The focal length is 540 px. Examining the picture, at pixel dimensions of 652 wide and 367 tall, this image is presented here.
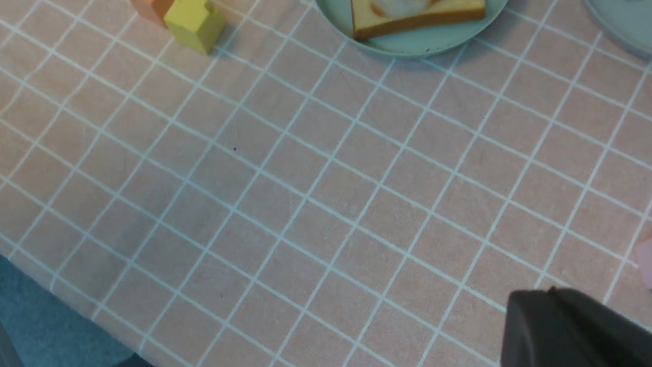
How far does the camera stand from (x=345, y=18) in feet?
1.657

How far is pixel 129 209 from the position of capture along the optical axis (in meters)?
0.466

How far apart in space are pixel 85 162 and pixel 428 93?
31.1 centimetres

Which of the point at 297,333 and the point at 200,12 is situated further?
the point at 200,12

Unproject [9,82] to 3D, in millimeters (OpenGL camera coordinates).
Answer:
(-301, 96, -519)

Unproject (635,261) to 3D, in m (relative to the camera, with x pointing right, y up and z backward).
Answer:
(0.239, -0.061, -0.414)

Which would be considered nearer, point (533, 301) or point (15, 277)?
point (533, 301)

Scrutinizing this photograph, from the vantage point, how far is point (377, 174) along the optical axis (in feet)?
1.498

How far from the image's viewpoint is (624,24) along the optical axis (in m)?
0.479

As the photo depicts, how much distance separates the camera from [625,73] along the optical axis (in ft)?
1.533

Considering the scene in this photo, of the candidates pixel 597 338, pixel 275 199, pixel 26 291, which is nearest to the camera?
pixel 597 338

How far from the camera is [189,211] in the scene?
46.0 centimetres

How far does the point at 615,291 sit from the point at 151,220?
0.377 metres

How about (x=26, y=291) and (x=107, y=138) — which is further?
(x=26, y=291)

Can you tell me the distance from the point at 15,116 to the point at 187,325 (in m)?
0.262

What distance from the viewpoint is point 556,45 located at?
48.2 centimetres

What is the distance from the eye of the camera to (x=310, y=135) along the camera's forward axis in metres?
0.474

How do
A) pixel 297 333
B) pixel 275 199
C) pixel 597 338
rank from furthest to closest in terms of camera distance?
pixel 275 199
pixel 297 333
pixel 597 338

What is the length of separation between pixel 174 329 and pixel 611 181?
0.372 metres

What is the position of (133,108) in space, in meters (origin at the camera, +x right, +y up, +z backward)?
(-0.176, 0.069, -0.498)

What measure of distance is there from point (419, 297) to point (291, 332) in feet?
0.343

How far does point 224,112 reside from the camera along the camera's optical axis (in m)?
0.489

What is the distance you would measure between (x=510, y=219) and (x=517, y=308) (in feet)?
1.157
